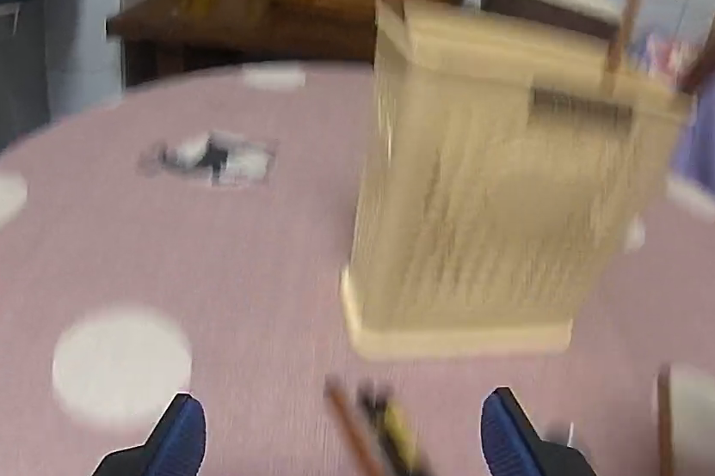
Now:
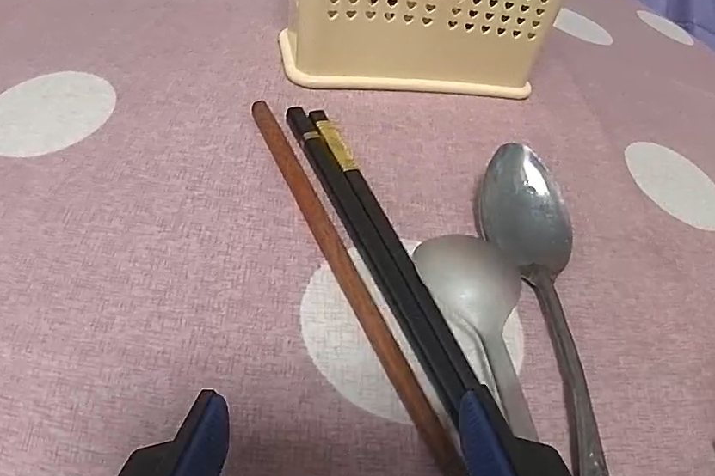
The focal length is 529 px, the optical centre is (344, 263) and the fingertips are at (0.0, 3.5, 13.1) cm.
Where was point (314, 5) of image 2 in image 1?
[384, 286]
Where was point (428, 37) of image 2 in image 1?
[486, 305]
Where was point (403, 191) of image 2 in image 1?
[460, 465]
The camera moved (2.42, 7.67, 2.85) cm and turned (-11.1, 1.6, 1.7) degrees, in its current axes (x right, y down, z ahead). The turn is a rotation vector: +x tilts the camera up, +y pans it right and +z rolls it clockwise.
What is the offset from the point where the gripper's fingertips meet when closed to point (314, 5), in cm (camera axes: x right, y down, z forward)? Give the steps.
Same point in image 1: (384, 286)
Lens distortion: too large to triangulate
Depth: about 21.2 cm
Right of the camera: about -1.3 cm
Down from the camera: about -11.3 cm
From the fingertips = (right, down, depth) - fingertips = (-1.3, -11.3, 21.2) - (0.0, 3.5, 13.1) = (-1.3, -14.8, 8.1) cm
Would the fingertips close on that exact spot? no
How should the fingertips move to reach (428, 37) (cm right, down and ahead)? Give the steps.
Same point in image 1: (486, 305)
Lens distortion: too large to triangulate
Depth: about 23.3 cm
Right of the camera: about 4.0 cm
Down from the camera: about -10.8 cm
From the fingertips = (right, down, depth) - fingertips = (4.0, -10.8, 23.3) - (0.0, 3.5, 13.1) = (4.0, -14.3, 10.2) cm
Would the fingertips close on that exact spot? no
